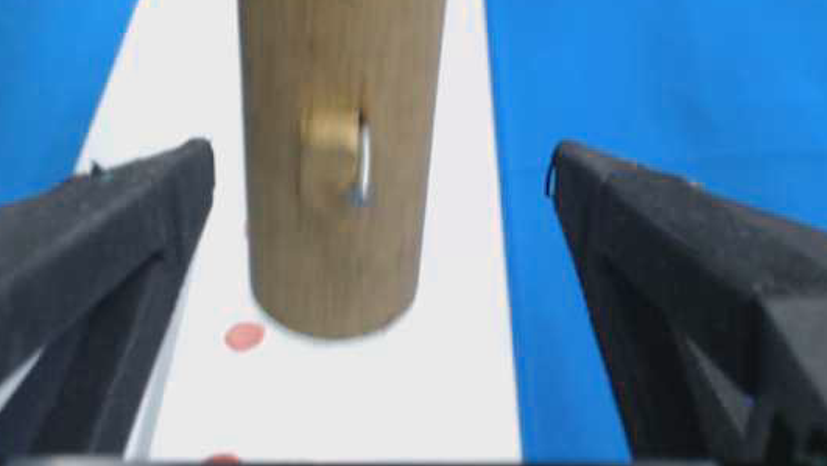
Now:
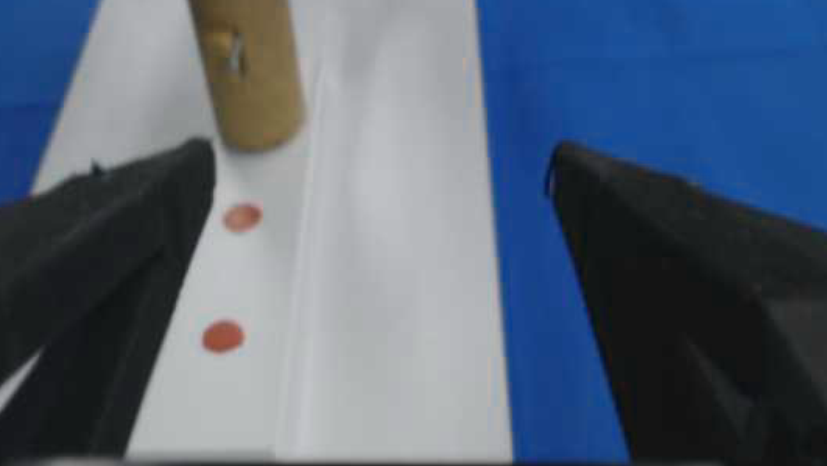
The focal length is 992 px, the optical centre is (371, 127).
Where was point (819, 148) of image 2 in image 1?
out of view
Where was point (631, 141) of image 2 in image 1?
hidden
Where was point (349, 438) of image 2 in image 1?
out of view
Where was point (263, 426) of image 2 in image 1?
out of view
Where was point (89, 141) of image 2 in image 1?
hidden
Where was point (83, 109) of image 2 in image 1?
hidden
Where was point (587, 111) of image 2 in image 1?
hidden
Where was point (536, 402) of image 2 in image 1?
out of view
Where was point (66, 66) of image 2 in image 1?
[66, 163]
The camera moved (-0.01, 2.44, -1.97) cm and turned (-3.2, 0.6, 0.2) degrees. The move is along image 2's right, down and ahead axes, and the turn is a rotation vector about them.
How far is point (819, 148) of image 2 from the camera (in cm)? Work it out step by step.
Match in image 1: out of view, so can't triangulate
Depth by eye ≈ 46.1 cm
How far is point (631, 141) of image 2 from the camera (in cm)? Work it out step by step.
Match in image 1: hidden, so can't triangulate
Depth by eye ≈ 47.5 cm
